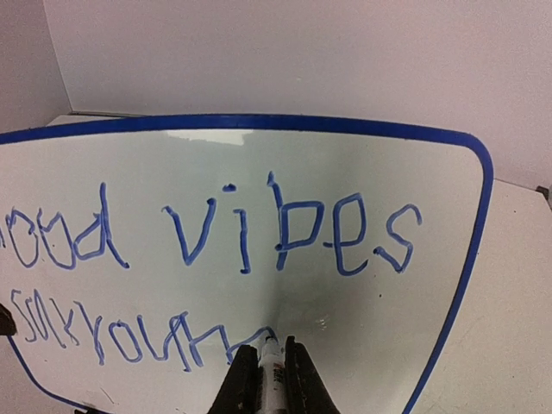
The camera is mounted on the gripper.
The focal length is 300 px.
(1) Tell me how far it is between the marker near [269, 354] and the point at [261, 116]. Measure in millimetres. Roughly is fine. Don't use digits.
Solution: Eighty-three millimetres
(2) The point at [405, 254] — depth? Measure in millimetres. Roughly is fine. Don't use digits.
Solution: One hundred fifteen millimetres
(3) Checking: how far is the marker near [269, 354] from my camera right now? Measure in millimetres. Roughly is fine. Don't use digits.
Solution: Ninety-one millimetres
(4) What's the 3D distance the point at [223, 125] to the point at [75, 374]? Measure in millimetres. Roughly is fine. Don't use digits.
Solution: One hundred ninety millimetres
